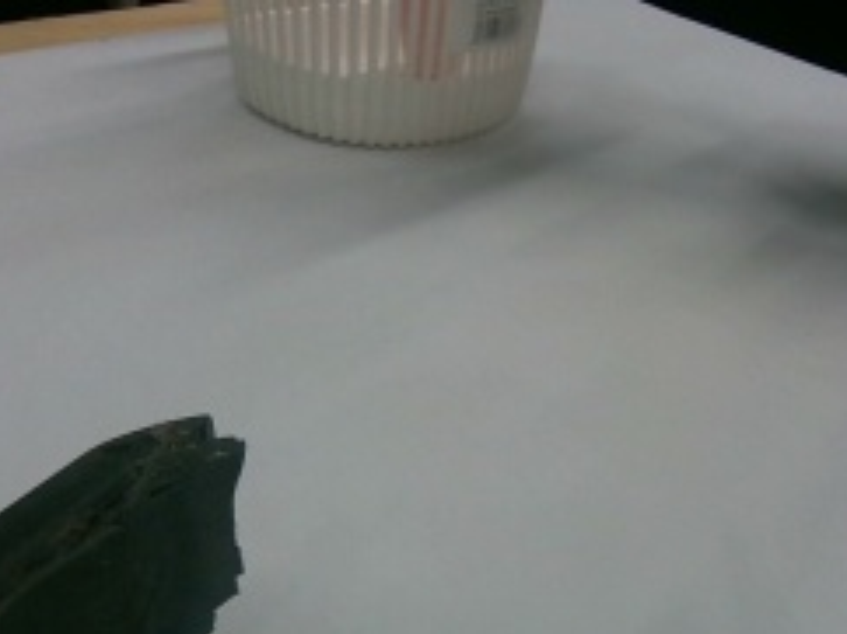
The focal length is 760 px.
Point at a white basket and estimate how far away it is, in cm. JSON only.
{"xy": [365, 71], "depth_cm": 31.8}
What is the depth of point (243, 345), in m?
0.23
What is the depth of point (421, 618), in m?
0.17
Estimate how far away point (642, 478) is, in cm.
21.8
